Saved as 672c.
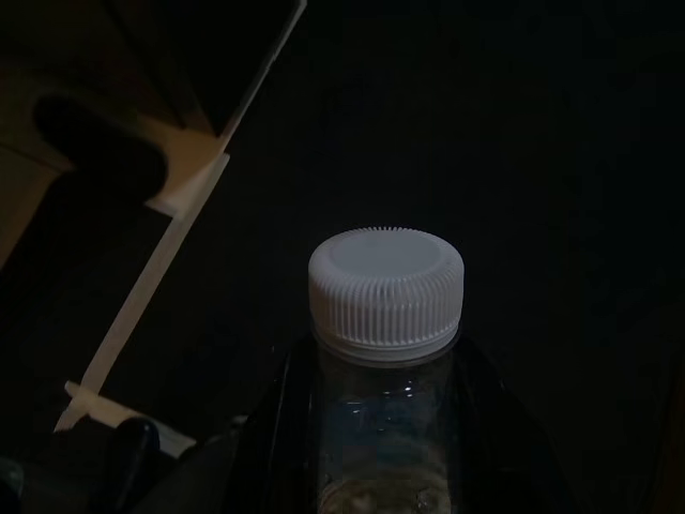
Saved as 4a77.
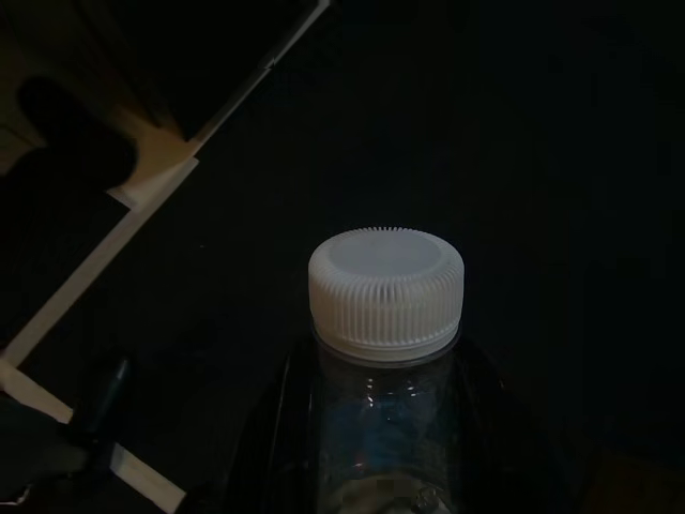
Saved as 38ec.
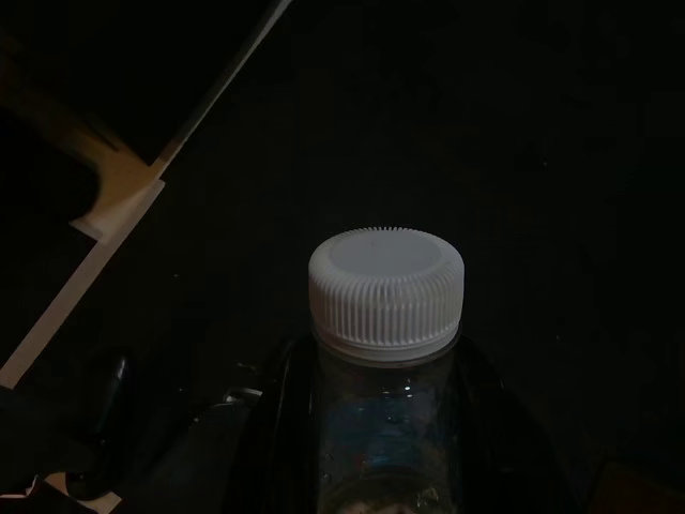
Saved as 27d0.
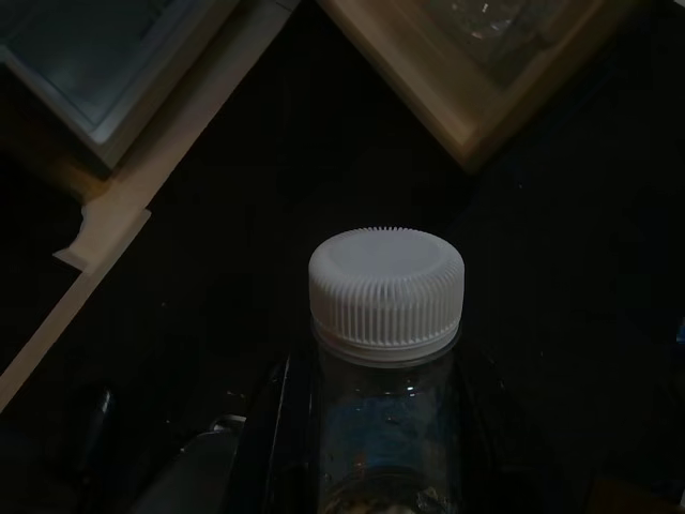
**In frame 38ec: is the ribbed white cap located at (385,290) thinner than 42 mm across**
Yes

